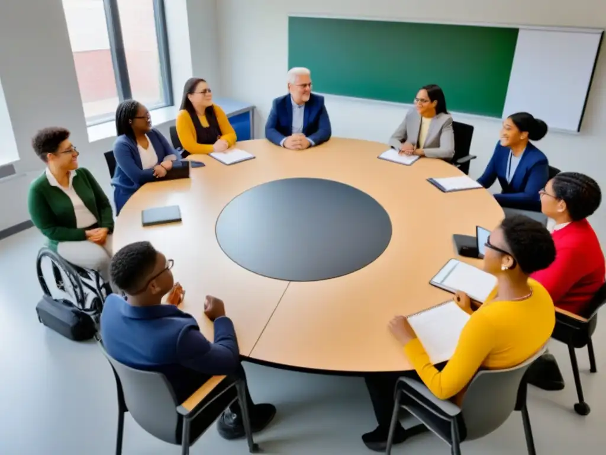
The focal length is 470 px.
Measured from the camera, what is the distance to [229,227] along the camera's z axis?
8.84 feet

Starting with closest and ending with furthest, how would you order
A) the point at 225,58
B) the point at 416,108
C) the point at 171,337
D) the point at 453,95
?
the point at 171,337 → the point at 416,108 → the point at 453,95 → the point at 225,58

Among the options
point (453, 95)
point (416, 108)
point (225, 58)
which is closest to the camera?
point (416, 108)

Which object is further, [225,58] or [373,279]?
[225,58]

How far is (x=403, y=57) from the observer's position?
4.86 meters

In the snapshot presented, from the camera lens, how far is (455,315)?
200cm

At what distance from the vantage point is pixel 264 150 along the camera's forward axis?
154 inches

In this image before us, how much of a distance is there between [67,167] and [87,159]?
75.2 inches

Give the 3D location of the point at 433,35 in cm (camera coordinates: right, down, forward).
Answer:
(129, -189, 465)

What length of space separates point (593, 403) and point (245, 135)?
4.36 m

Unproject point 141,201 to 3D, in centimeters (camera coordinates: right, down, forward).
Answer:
(-103, -17, 299)

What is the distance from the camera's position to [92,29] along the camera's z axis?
4879 millimetres

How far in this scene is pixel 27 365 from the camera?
279cm

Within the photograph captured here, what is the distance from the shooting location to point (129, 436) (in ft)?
7.82

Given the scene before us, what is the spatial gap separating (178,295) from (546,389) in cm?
211

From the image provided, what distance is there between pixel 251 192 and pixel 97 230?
3.29 ft

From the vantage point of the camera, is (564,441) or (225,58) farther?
(225,58)

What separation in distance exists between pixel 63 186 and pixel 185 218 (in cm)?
80

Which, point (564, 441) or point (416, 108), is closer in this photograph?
point (564, 441)

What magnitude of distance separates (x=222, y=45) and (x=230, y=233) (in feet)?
13.0

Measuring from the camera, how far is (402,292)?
7.13ft

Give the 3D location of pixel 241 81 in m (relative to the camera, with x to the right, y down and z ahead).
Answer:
(-0.77, -1.82, 5.87)

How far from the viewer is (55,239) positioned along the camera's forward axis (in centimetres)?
286
